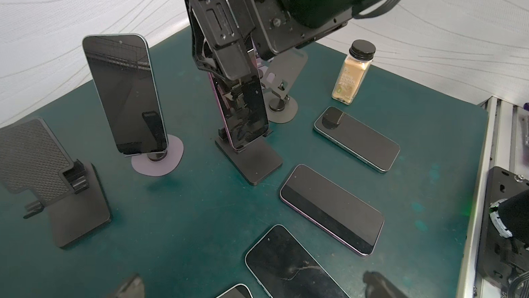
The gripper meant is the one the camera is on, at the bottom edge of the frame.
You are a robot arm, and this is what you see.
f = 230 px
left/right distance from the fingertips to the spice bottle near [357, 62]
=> It's 19.2 centimetres right.
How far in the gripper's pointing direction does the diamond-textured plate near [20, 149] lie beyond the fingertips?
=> Close to 17.6 centimetres.
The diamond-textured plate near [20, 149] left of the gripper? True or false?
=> true
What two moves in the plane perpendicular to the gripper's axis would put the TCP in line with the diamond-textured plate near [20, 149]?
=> Go 26.3 centimetres left and 2.1 centimetres down.
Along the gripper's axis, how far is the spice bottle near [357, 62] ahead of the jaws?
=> Around 36.8 centimetres forward.
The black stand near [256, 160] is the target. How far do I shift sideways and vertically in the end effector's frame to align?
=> Move the gripper 1.0 centimetres right and 8.8 centimetres down.
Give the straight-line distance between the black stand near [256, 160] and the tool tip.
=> Approximately 29.1 centimetres.
